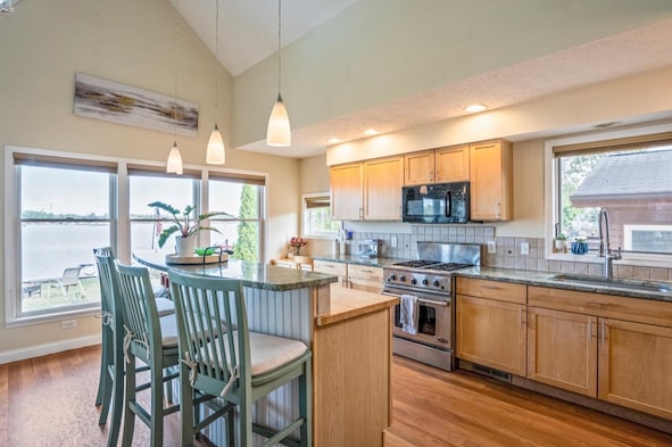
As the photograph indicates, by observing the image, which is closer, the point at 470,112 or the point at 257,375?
the point at 257,375

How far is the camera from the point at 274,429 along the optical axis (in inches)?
73.4

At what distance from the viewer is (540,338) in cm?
284

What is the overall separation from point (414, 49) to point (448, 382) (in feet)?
9.36

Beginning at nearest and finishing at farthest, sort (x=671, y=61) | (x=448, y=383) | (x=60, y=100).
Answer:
(x=671, y=61) → (x=448, y=383) → (x=60, y=100)

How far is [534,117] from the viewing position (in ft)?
10.1

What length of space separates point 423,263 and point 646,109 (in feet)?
7.44

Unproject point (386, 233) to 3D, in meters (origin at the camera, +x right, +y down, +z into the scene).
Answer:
(0.66, 0.13, 4.69)

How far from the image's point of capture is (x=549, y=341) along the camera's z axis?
2795 mm

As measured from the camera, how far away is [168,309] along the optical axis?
2.31m

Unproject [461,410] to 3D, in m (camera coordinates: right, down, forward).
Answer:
(0.93, 1.38, 2.64)

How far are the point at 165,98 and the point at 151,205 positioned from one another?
2.66 meters

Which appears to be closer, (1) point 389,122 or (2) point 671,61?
(2) point 671,61

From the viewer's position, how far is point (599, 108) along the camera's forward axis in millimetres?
2725

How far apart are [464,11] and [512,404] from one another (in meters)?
2.99

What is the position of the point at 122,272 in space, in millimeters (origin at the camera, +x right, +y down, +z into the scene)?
(-1110, 253, 1836)

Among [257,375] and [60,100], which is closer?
[257,375]

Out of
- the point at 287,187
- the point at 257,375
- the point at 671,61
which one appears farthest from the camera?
the point at 287,187

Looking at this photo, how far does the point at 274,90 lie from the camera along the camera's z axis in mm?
4366

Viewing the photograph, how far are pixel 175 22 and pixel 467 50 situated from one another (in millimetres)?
3847

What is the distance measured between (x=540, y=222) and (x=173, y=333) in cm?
323

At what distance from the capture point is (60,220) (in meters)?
3.82

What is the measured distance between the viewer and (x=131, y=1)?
4.16 metres
